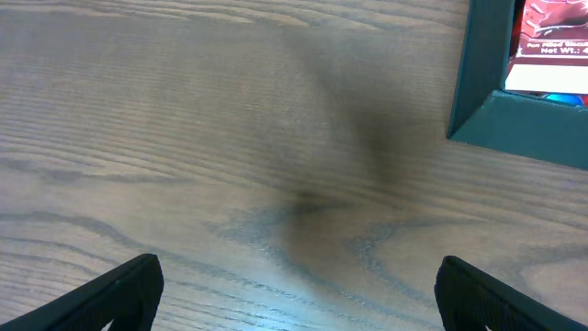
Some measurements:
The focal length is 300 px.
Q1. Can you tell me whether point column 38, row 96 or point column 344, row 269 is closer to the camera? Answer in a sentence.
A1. Of point column 38, row 96 and point column 344, row 269, nearest the camera position is point column 344, row 269.

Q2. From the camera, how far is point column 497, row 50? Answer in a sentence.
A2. The z-distance from the camera to point column 497, row 50 is 20.3 cm.

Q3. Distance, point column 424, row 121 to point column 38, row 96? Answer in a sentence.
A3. The distance separating point column 424, row 121 and point column 38, row 96 is roughly 39.8 cm.

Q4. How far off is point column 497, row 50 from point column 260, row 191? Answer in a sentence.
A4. From point column 260, row 191 to point column 497, row 50 it is 20.7 cm.

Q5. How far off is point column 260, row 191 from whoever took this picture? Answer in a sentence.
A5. From where the picture was taken, point column 260, row 191 is about 26.1 cm away.

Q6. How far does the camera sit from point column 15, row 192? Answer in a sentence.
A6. Point column 15, row 192 is at a depth of 28.6 cm.

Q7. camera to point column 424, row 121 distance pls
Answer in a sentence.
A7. The depth of point column 424, row 121 is 26.5 cm.

